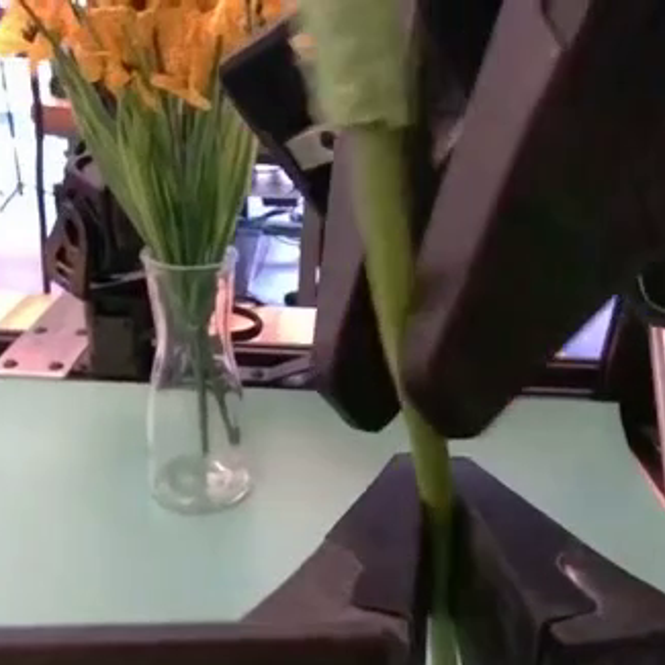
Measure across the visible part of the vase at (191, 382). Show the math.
Actual size ≈ 4.5 cm
Endpoints: (149, 385), (239, 379)
Size in the image = sqrt((239 - 149)^2 + (385 - 379)^2) = 90 px
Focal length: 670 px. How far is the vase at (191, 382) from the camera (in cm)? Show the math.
Depth = focal length * actual size / size in the image = 670 * 4.5 / 90 = 33.5 cm
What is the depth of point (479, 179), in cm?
7.8
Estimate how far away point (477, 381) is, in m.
0.083
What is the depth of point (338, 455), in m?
0.412
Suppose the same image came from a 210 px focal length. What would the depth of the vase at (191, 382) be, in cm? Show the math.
Depth = focal length * actual size / size in the image = 210 * 4.5 / 90 = 10.5 cm
